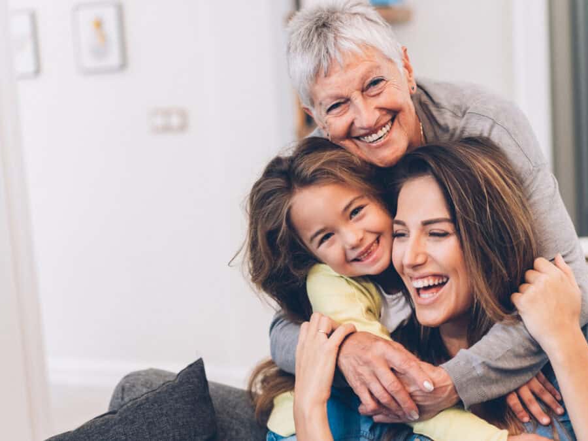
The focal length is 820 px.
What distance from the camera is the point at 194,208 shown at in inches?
151

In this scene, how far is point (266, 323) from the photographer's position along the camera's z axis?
375cm

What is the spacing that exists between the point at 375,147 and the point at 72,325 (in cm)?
298

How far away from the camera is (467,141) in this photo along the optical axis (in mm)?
1503

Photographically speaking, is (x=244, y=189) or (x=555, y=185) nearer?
(x=555, y=185)

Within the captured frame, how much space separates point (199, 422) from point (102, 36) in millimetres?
2806

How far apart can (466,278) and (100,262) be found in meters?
2.90

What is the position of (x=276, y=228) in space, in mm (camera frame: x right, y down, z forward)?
(-36, 17, 1656)

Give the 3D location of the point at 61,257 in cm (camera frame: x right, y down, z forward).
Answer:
(-117, 18, 415)

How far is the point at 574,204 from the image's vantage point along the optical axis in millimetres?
3846

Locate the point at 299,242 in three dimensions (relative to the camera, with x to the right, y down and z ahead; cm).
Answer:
(1, 5, 167)

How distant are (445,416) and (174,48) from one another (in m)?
2.75

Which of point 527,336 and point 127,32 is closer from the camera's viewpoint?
point 527,336

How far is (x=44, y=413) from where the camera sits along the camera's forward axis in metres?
2.29

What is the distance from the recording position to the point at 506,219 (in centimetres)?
142

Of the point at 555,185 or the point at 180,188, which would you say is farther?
the point at 180,188

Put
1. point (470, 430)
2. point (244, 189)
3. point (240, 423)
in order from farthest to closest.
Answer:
1. point (244, 189)
2. point (240, 423)
3. point (470, 430)

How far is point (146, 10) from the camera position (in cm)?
380

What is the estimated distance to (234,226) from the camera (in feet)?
12.3

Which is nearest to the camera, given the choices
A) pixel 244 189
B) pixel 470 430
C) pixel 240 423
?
pixel 470 430

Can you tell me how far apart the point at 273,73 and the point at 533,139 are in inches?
83.5

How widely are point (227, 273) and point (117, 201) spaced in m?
0.67

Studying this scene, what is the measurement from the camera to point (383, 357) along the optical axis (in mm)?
1404
